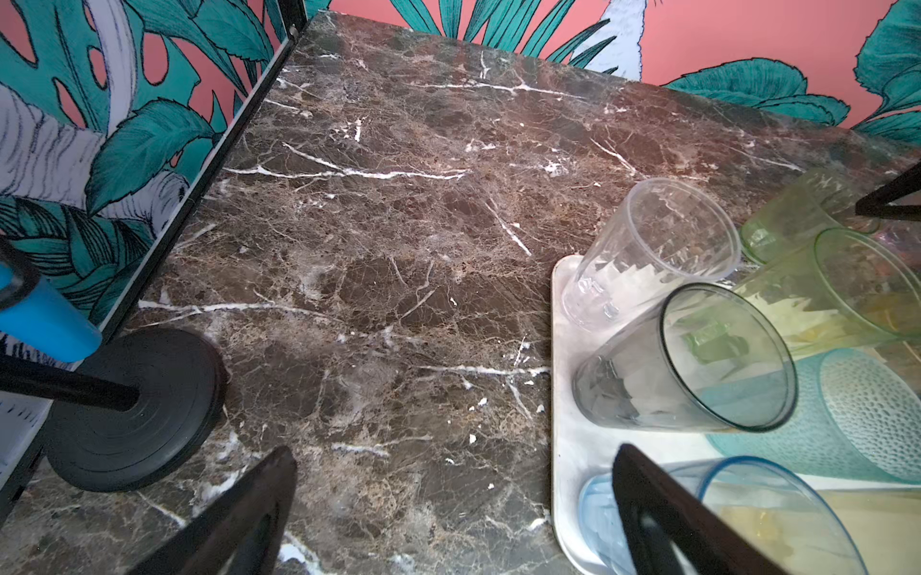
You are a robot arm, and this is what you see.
Measured at the fingertips, my distance to the black round disc at (110, 450) is 29.0 cm.
